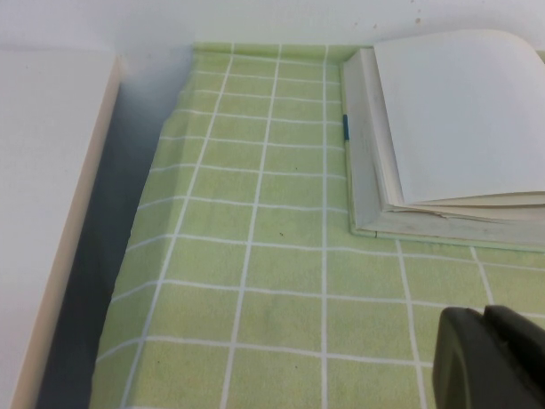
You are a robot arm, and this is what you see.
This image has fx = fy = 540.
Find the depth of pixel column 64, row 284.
About 356mm

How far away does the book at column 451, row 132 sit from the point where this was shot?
About 417mm

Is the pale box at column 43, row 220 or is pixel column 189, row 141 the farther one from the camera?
Pixel column 189, row 141

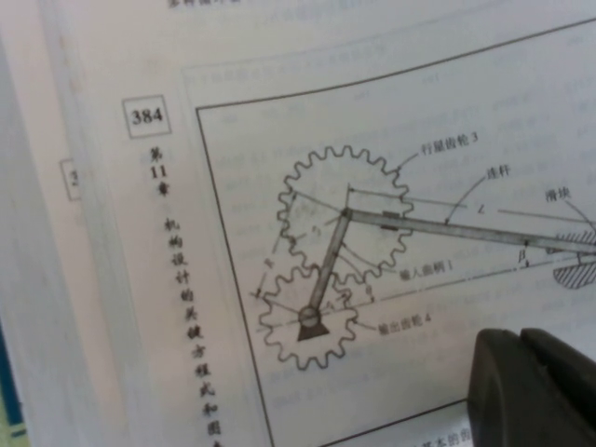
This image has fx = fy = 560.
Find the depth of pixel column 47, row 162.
About 116mm

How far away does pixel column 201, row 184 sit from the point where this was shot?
About 118mm

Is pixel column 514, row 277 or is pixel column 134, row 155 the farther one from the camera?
Pixel column 514, row 277

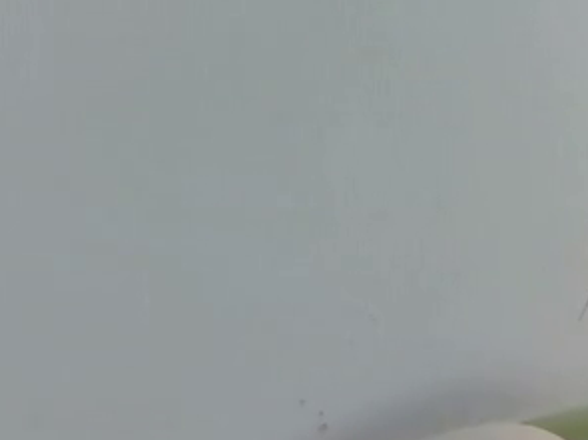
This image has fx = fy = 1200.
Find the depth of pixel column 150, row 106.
About 493mm

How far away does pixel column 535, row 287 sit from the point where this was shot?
About 619mm

